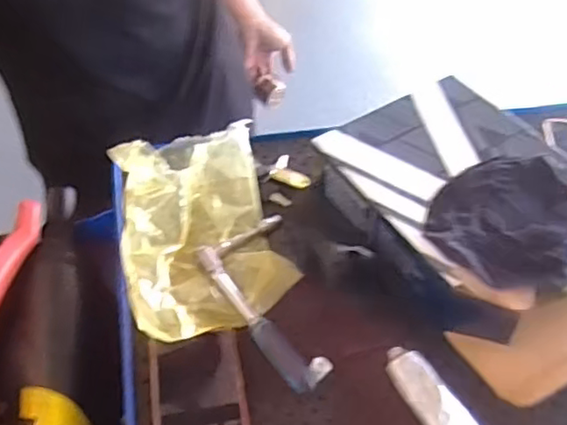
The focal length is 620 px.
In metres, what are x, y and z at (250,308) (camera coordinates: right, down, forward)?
(-0.033, 0.093, 0.599)

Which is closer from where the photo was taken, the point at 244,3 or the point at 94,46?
the point at 94,46

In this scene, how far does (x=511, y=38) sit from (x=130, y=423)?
4.121 ft

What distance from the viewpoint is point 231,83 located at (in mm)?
957

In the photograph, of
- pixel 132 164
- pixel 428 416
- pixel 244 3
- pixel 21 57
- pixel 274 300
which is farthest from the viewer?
pixel 244 3

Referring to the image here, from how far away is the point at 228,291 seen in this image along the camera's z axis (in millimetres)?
603

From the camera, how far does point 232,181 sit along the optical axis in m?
0.702

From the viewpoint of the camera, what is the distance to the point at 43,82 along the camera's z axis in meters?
0.813

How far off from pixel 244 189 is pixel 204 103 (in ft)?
0.883

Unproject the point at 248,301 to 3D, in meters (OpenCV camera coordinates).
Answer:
(-0.035, 0.088, 0.605)

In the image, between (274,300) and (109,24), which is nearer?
(274,300)

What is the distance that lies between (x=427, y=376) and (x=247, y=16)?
67.9cm

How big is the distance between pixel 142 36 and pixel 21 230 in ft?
1.034

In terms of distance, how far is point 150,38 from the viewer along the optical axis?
0.817 m

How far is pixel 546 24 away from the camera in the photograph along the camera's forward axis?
1477 mm

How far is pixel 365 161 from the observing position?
2.114 ft

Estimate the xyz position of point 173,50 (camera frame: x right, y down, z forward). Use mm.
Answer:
(-149, -220, 830)

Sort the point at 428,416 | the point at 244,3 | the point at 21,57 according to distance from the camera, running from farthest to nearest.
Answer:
the point at 244,3 > the point at 21,57 > the point at 428,416

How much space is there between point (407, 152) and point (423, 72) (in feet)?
3.281

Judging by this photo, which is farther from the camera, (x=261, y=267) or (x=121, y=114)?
(x=121, y=114)

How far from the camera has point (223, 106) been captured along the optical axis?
37.76 inches

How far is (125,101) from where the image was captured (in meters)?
0.836

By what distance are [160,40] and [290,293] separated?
1.356ft
